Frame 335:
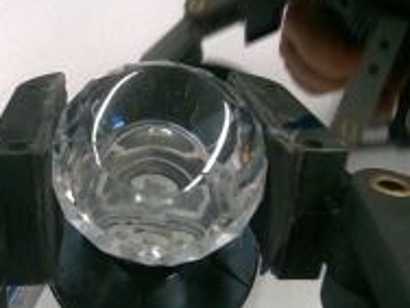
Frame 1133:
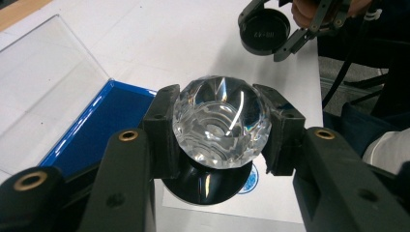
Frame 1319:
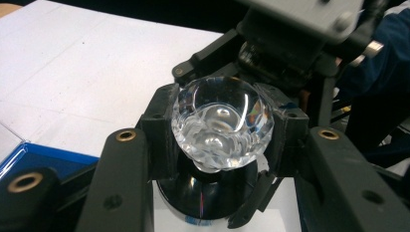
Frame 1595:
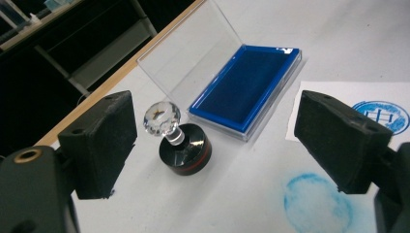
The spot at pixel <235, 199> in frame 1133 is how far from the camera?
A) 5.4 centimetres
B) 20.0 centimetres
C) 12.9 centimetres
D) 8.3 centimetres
B
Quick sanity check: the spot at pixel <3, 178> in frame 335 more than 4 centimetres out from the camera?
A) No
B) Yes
B
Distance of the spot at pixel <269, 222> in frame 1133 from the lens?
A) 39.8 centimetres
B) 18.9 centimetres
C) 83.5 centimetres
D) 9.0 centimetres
B
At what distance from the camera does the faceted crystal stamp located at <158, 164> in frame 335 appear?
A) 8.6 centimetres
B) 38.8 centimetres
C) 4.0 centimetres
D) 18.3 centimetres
A
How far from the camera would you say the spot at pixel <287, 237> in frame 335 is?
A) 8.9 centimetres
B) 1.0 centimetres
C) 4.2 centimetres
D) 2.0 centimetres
A
